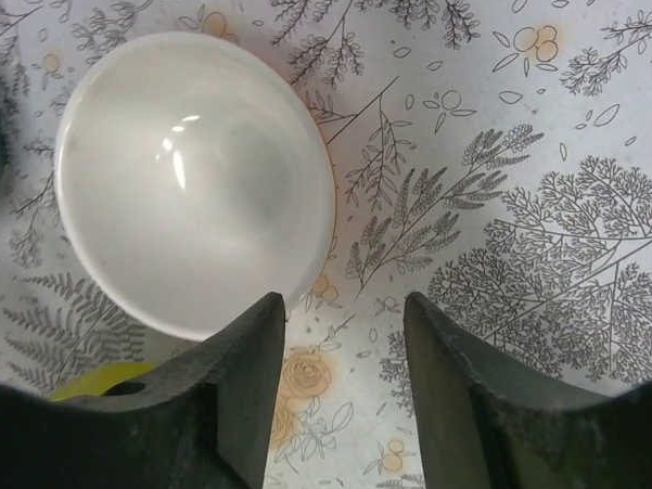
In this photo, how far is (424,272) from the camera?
8.66 inches

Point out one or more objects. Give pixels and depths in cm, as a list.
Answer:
- white-inside bowl (191, 181): 23.0 cm

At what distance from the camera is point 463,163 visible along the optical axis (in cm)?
20.3

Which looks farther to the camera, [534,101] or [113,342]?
[113,342]

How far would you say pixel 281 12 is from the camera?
20.8 cm

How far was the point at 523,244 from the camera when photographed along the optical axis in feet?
0.672

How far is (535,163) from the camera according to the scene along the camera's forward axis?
19.5 centimetres

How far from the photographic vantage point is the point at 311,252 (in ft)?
0.613

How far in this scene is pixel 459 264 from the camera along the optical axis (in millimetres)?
215

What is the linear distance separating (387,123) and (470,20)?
0.173 feet

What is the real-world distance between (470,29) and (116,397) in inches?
7.34

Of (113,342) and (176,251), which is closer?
(176,251)

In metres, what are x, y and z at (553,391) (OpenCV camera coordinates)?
(0.035, 0.023, 0.071)

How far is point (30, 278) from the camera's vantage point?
0.285 meters

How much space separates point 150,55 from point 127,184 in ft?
0.196

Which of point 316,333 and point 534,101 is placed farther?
point 316,333

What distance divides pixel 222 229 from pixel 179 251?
0.023 metres

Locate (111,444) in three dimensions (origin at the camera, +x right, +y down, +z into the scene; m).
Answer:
(-0.022, 0.020, 0.048)
